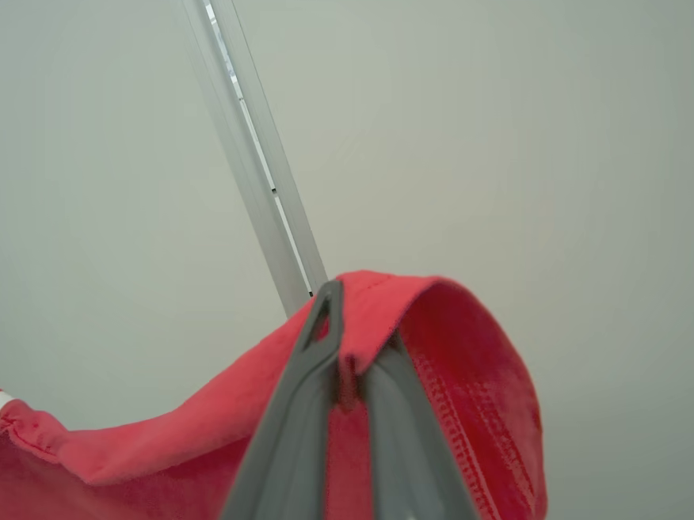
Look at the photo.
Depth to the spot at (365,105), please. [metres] 0.455 m
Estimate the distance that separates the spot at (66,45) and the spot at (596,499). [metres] 0.970 m
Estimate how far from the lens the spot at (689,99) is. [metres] 0.361 m
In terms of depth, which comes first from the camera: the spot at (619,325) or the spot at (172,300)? the spot at (619,325)
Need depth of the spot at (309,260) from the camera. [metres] 0.528 m
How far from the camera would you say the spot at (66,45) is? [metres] 0.564 m
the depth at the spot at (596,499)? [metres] 0.484 m
